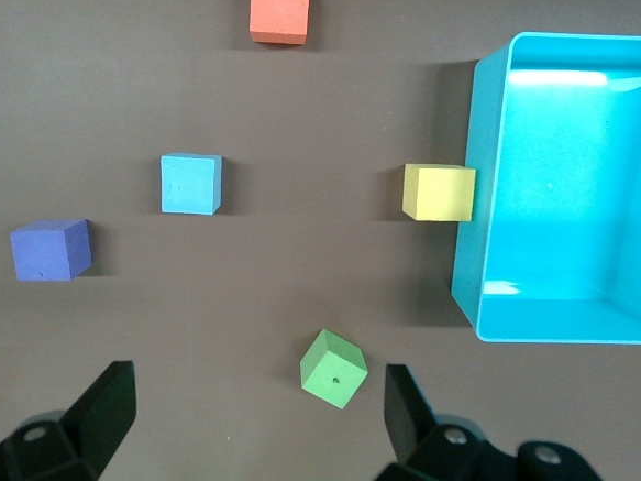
**Question:** If the camera photo were rotated 180 degrees, which side of the resting block located at x=334, y=368 would the blue block located at x=190, y=175 appear on: right or left?
**Answer:** Right.

**Question:** If a text caption were centered exactly between the blue block located at x=190, y=175 and the resting block located at x=334, y=368, on which side of the caption would the resting block located at x=334, y=368 be: right or left?
**Answer:** Right.

